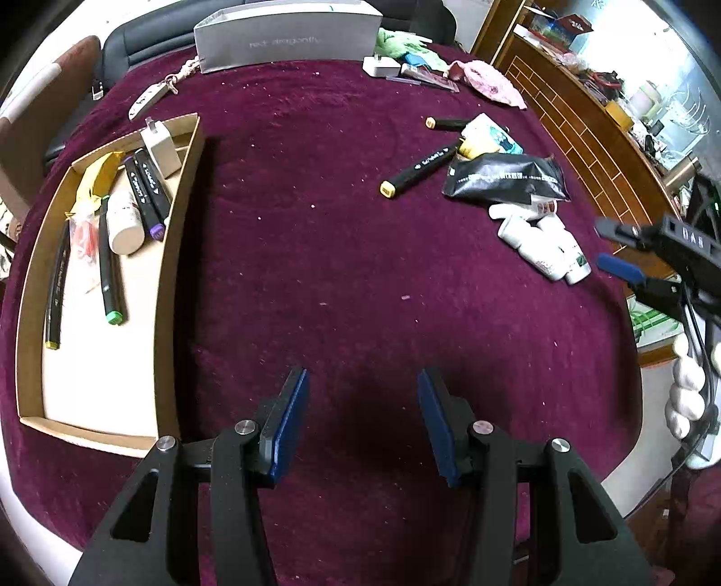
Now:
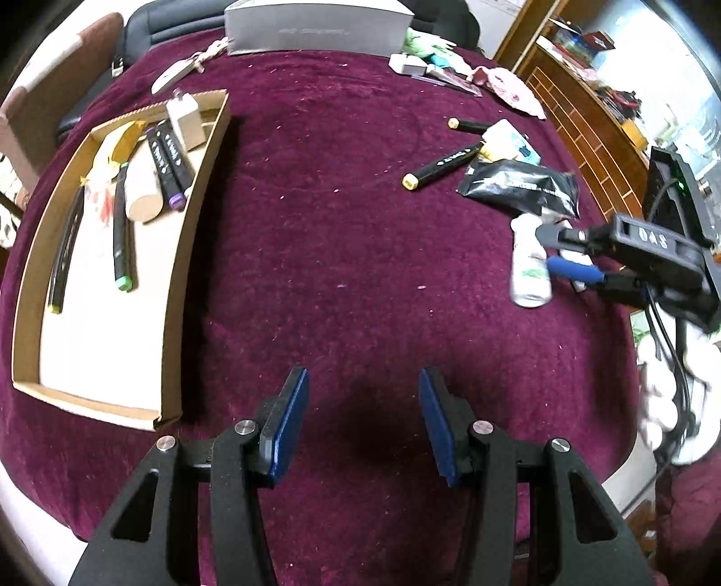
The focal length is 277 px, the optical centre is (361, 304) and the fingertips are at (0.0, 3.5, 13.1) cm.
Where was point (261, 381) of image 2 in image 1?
[252, 404]
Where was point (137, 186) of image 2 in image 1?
[118, 219]
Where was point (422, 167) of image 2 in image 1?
[401, 173]
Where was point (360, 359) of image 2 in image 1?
[349, 376]
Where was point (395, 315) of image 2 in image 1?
[381, 329]
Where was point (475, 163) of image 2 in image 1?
[455, 163]
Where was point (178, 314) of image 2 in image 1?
[167, 344]
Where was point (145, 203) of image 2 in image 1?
[127, 236]
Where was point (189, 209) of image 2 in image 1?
[169, 238]
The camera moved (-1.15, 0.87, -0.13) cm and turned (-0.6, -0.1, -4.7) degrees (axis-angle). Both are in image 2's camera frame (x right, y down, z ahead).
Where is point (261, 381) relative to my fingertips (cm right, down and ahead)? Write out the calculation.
Same point in image 1: (252, 404)
Lens distortion: too large to triangulate
Depth ~ 16.9 cm
Right of the camera ~ -6.6 cm
Down from the camera ~ 5.0 cm
Offset = (right, down, depth) - fingertips = (-6.6, 5.0, 16.9) - (0.0, 3.5, 13.1) = (-6.6, 1.5, 3.8) cm
Would closing now pinch that exact spot? no
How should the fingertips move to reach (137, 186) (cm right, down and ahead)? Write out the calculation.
Same point in image 1: (118, 219)
Lens distortion: too large to triangulate
Depth ~ 15.3 cm
Right of the camera ~ -18.1 cm
Down from the camera ~ -9.5 cm
Offset = (right, down, depth) - fingertips = (-18.1, -9.5, 15.3) - (0.0, 3.5, 13.1) = (-18.1, -13.0, 2.2) cm
Would closing now pinch that exact spot? no
